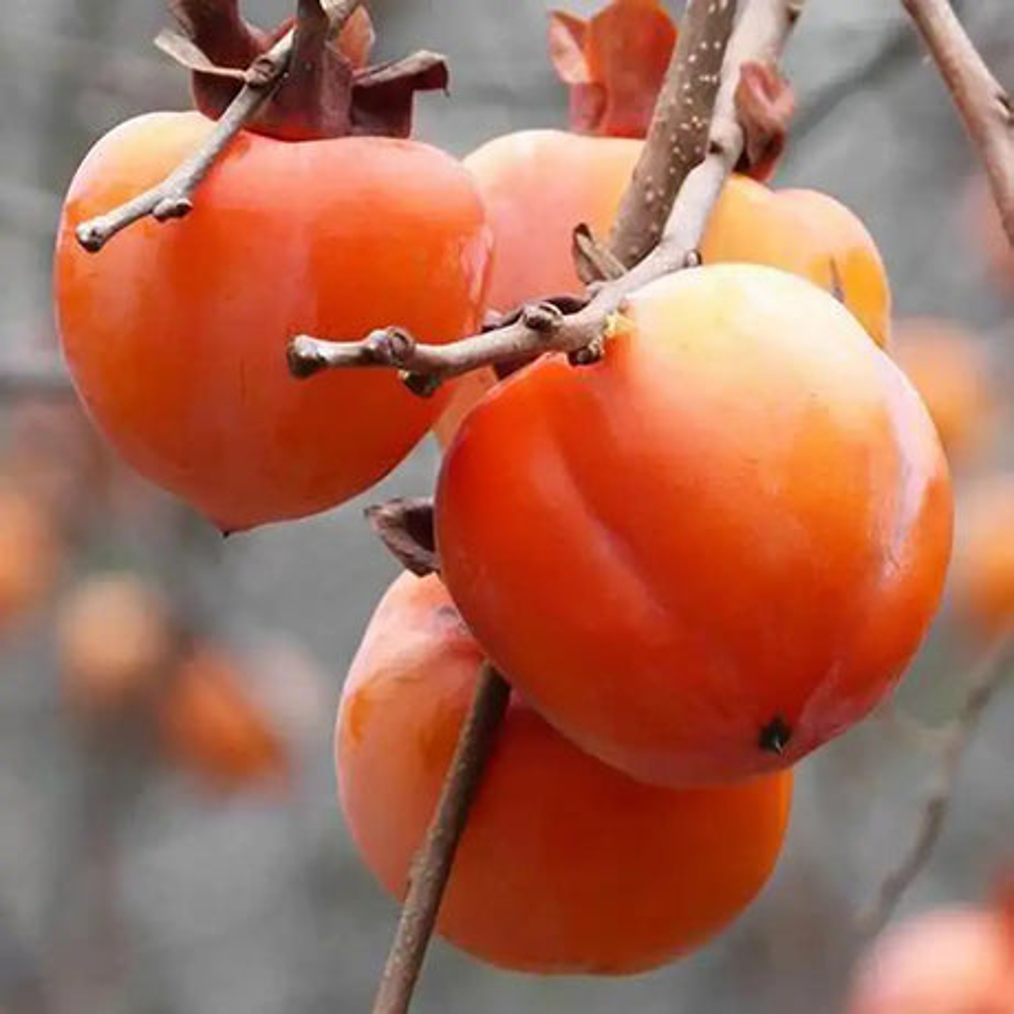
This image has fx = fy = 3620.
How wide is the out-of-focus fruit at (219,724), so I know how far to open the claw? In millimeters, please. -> 60
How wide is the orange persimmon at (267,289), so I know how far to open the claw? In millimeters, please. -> 67
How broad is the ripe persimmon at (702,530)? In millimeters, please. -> 75
